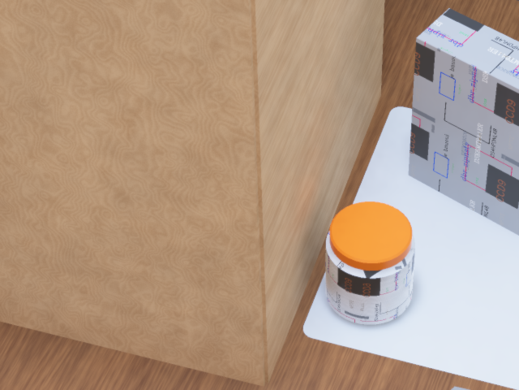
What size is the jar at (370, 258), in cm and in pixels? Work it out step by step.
True span ≈ 12.3 cm
Edges: (369, 324), (371, 201)
Span in pixels = sqrt((371 - 369)^2 + (324 - 201)^2) = 123 px
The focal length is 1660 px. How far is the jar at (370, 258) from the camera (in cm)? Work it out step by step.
Depth = focal length * true span / span in pixels = 1660 * 12.3 / 123 = 166.0 cm
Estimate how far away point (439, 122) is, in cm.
171.9
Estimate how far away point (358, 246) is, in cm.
161.2
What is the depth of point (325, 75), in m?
1.578
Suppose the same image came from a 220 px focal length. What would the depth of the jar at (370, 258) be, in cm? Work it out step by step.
Depth = focal length * true span / span in pixels = 220 * 12.3 / 123 = 22.0 cm
